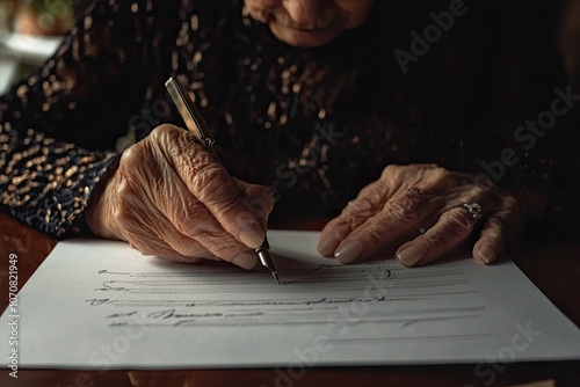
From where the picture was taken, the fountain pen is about 23 in away.
